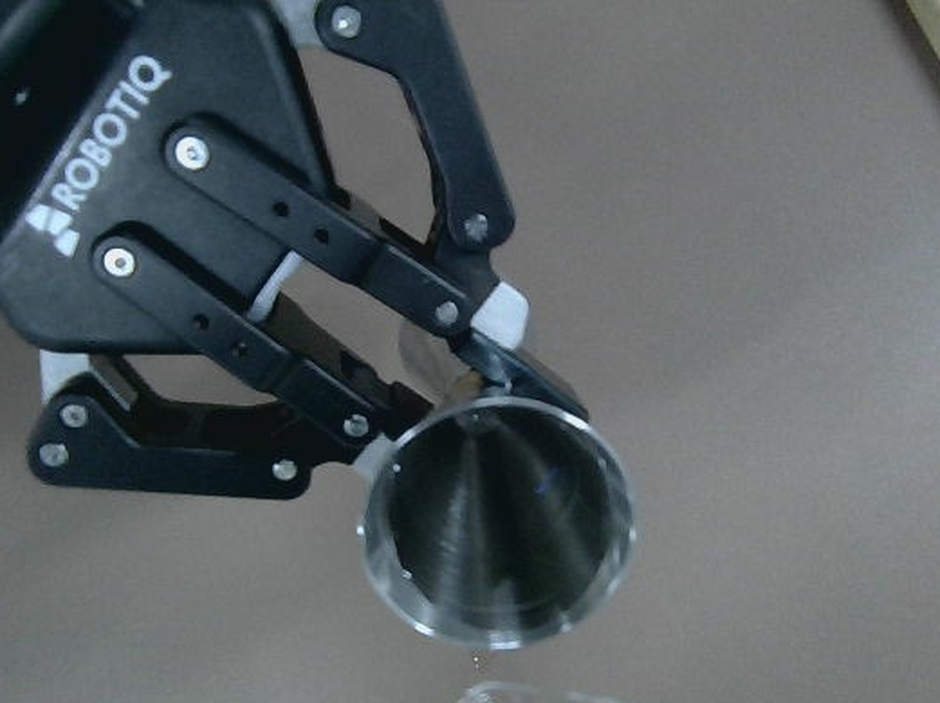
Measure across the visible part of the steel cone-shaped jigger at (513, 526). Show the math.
Actual size ~ 4.5 cm
Edges: (374, 486), (627, 560)
Size in pixels = sqrt((627 - 374)**2 + (560 - 486)**2) = 264 px
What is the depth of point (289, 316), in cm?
17.3
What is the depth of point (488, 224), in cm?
15.8
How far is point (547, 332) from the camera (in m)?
0.347
